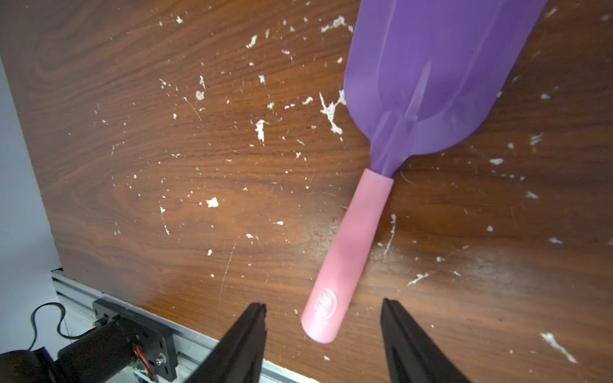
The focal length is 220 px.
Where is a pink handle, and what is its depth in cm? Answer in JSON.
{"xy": [337, 281], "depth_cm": 12.8}
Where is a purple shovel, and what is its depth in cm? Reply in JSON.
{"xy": [433, 53], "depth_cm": 10.5}
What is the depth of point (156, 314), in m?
0.29
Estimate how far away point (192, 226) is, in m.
0.23
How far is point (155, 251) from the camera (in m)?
0.27
